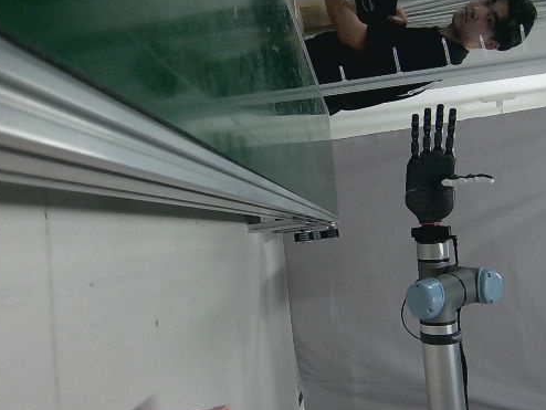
Which is closer to the camera if you compare the point at [483, 408] and the operator located at [406, 31]?
the point at [483, 408]
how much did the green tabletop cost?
can't tell from the photo
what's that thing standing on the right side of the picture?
a robot arm with a black hand
Given 12 centimeters, is the point at [124, 100] nearer the camera than that? (yes/no)
no
Tell me how far it is between the operator located at [406, 31] and the point at [462, 212]. Roughly is fine.
67 centimeters
camera to the point at [211, 39] distance pls
Roughly is fine.
27 centimeters
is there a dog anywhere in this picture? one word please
no
